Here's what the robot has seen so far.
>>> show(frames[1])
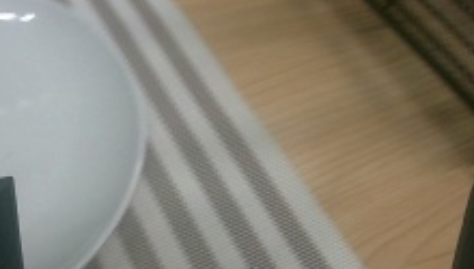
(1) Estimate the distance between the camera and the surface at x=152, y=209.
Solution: ~20.5 centimeters.
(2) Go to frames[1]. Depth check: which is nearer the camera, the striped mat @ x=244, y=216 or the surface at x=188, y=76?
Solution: The striped mat @ x=244, y=216.
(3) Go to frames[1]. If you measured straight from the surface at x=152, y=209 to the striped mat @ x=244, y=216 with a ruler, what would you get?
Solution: ~4.3 centimeters.
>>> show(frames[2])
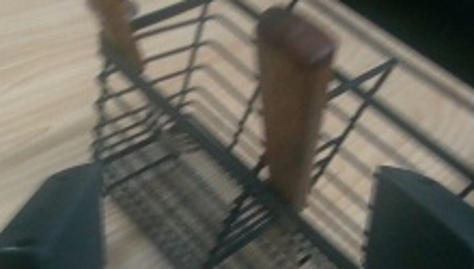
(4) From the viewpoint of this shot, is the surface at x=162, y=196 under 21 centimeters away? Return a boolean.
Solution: False
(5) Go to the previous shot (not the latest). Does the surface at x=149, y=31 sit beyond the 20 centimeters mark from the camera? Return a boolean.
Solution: True
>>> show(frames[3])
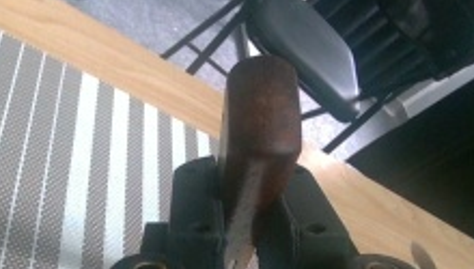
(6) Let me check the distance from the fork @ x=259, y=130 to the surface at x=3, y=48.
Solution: ~22.4 centimeters.
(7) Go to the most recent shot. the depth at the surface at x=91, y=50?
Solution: ~30.5 centimeters.
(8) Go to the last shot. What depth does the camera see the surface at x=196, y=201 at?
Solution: ~8.7 centimeters.
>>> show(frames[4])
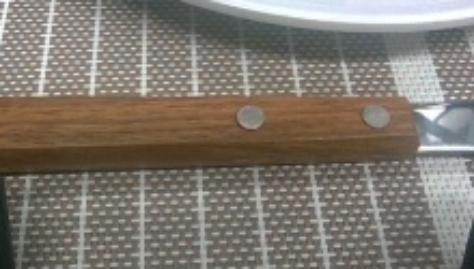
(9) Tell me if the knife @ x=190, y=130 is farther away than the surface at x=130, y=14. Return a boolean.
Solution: False
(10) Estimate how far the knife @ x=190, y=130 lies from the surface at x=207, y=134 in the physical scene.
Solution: ~0.4 centimeters.
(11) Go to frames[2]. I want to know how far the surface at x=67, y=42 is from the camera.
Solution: ~39.3 centimeters.
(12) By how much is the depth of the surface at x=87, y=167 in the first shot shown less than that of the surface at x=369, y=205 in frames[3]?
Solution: 27.4 centimeters.
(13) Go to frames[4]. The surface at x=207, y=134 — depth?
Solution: ~9.7 centimeters.
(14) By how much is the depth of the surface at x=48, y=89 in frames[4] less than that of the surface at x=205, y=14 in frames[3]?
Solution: 179.5 centimeters.
